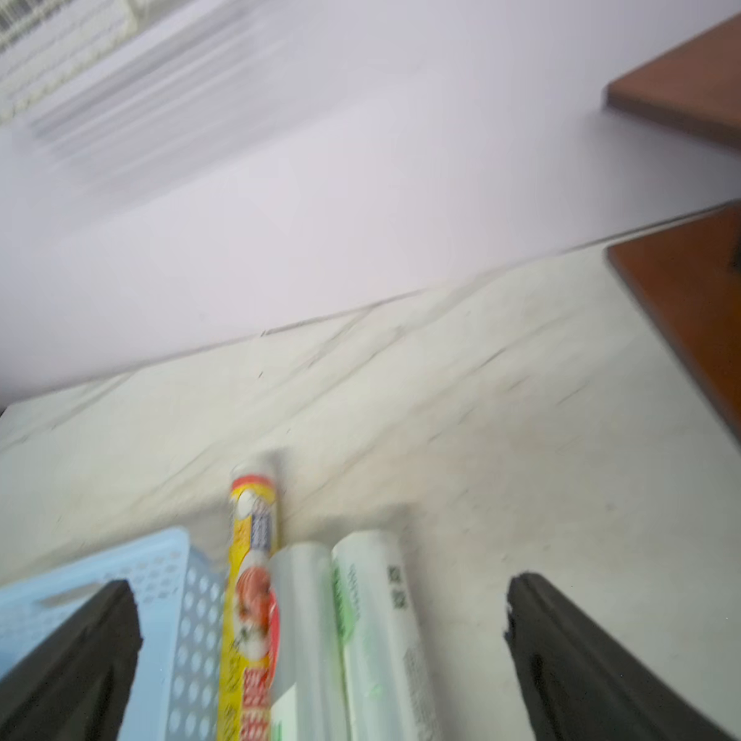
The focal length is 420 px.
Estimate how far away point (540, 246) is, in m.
0.441
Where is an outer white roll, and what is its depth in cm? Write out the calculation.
Location: (387, 677)
Opposite edges: (342, 644), (419, 633)
Size in the image = sqrt((419 - 342)^2 + (644 - 633)^2) = 78 px
Physical size ≈ 4.9 cm
Depth = focal length * physical size / size in the image = 420 * 4.9 / 78 = 26.4 cm
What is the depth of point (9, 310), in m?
0.594
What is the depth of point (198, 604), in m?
0.280
